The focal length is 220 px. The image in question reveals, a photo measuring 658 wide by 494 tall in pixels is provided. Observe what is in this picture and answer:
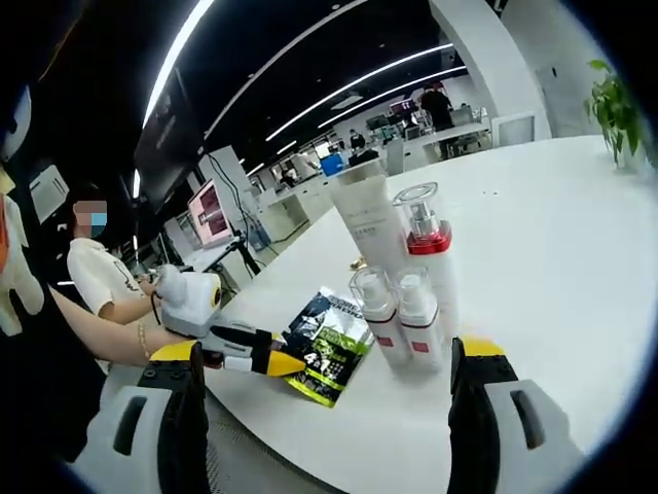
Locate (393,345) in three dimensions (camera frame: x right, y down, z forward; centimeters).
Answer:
(6.4, 9.4, 18.7)

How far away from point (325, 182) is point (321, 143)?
9.744 feet

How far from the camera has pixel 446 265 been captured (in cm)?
16.0

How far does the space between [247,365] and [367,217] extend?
209 mm

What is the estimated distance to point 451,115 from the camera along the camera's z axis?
2.725 metres

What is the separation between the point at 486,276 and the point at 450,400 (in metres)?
0.182

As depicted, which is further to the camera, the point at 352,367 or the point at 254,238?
the point at 254,238

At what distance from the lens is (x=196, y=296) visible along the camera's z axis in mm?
206

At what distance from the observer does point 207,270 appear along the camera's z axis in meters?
0.618

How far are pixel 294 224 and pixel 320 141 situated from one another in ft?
8.521

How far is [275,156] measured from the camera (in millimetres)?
5070

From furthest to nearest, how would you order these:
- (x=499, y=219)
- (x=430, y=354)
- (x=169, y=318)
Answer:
(x=499, y=219) > (x=169, y=318) > (x=430, y=354)

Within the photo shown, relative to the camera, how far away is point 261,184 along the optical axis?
5.162 meters

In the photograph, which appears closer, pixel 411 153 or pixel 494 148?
pixel 494 148

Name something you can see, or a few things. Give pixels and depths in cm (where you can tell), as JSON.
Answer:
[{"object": "tube", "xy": [370, 231], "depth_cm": 20.1}, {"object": "plant", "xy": [617, 112]}, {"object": "seated person", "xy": [97, 279]}]

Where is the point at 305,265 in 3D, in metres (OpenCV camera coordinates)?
(-0.057, 0.048, 0.599)

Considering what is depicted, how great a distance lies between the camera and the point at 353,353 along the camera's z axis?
0.246 metres

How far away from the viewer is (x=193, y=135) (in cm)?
49.6
